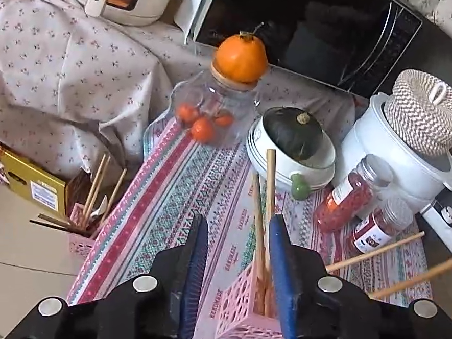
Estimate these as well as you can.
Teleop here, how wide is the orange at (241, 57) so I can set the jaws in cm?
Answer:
8.3
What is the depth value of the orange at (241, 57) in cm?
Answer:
47.1
